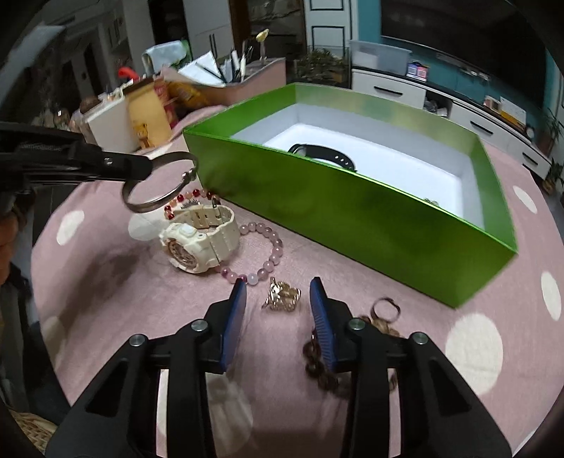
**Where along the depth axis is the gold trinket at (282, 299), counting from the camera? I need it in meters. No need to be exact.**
0.13 m.

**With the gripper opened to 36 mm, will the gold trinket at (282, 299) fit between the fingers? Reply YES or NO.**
YES

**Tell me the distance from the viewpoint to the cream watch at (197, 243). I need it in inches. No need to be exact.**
Looks like 5 in.

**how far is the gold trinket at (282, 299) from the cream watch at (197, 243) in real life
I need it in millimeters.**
Close to 66 mm.

